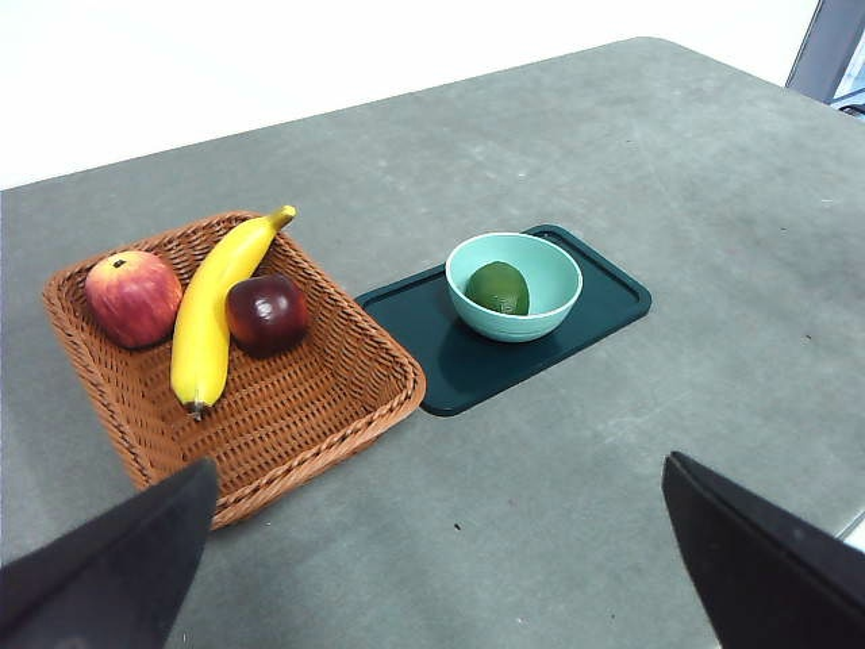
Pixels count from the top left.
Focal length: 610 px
Locate a dark maroon fruit and estimate the distance from the camera (cm). It may not be in the frame, in which case answer "skip".
(266,311), 48.1 centimeters

Locate the banana and estimate the distance from the camera (cm). It may not be in the frame, in which case answer "skip".
(218,311), 49.8 centimeters

What's the depth of the dark tray at (595,306) in this frame? It may not be in the frame, in which case answer "skip".
Roughly 59.4 centimeters

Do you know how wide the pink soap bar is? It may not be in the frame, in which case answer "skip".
skip

Can you see the dark green avocado?
Yep

